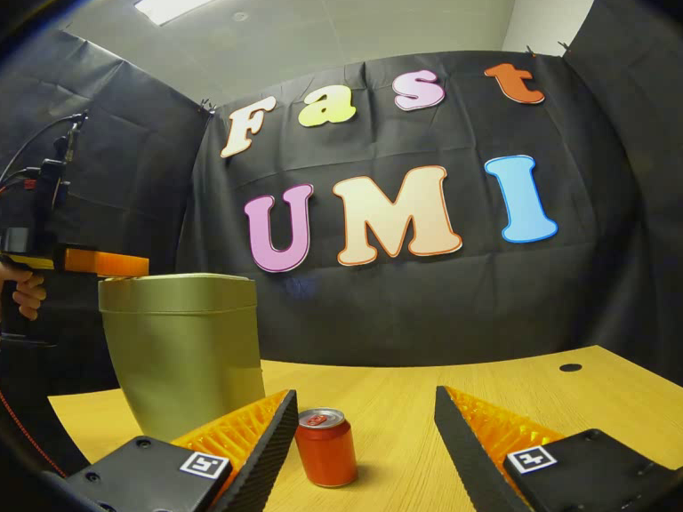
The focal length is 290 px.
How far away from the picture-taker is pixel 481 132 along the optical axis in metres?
0.739

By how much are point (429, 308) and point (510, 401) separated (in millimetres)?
382

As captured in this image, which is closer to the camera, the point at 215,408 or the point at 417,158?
the point at 215,408

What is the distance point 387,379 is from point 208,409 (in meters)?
0.516

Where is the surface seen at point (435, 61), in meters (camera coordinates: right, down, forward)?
(0.358, -0.905, 0.825)

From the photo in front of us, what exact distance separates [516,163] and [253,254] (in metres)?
0.942

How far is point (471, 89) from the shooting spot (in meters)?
0.765

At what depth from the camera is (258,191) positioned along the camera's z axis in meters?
1.010

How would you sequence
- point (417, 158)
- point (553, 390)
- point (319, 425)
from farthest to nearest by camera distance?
point (417, 158), point (553, 390), point (319, 425)

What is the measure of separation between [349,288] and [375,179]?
0.390 meters

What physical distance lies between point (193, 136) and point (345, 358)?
1.163m

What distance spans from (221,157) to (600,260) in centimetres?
148.7

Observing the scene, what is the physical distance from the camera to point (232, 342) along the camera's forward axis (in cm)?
33.5

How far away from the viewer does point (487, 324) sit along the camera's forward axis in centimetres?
67.8

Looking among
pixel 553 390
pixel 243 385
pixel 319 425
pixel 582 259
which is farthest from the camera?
pixel 582 259

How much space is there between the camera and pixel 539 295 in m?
0.627

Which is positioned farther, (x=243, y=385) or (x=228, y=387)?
(x=243, y=385)

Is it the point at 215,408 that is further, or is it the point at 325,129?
the point at 325,129

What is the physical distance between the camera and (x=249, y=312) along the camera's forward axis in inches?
15.83

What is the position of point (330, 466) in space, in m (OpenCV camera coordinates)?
(-0.018, 0.262, 0.226)

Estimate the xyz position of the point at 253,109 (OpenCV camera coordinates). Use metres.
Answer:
(-0.415, -0.765, 1.087)

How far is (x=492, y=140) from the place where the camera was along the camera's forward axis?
2.370 ft

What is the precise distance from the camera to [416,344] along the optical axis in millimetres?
747
